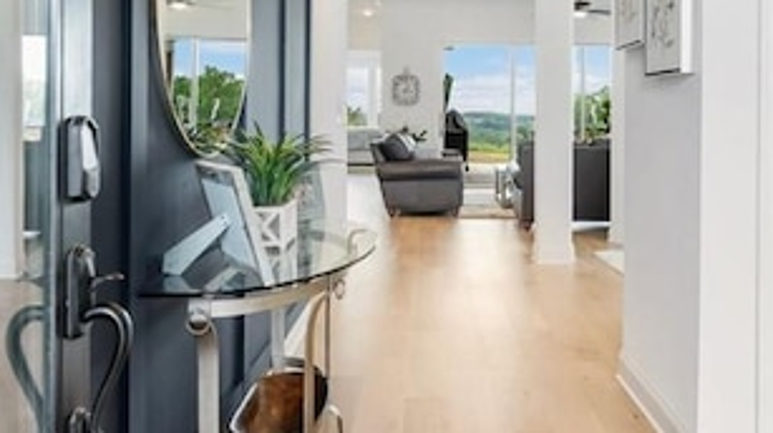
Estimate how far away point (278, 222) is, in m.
2.03
